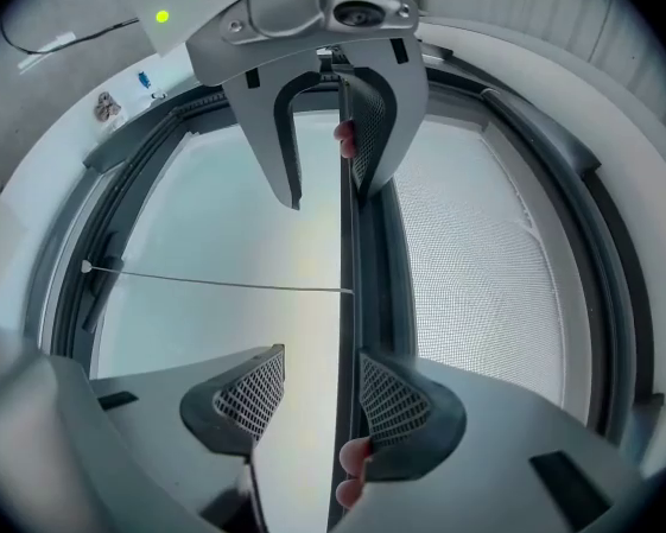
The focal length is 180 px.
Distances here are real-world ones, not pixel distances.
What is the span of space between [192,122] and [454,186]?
1.952ft

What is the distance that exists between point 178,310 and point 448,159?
47.7cm

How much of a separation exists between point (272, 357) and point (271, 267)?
11.9 centimetres

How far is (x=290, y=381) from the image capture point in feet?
0.505

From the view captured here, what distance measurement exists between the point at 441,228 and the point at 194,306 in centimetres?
32.3

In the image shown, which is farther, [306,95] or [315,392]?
[306,95]

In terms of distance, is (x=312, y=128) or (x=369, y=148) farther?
(x=312, y=128)

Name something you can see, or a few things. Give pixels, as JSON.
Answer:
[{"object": "bar", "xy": [348, 252]}]

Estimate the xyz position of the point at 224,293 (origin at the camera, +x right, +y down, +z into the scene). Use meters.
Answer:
(-0.123, 0.032, 0.184)

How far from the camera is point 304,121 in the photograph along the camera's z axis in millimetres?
312

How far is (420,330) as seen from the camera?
0.171m

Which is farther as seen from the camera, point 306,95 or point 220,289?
point 306,95

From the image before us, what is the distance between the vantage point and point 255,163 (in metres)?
0.264

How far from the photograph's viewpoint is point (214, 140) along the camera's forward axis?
30.9 centimetres

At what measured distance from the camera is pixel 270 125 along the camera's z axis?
81mm

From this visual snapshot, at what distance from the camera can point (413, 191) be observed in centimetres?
23.5

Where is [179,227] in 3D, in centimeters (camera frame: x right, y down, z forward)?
(-23.6, -5.9, 21.9)

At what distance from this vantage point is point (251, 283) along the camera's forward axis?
18.9 cm
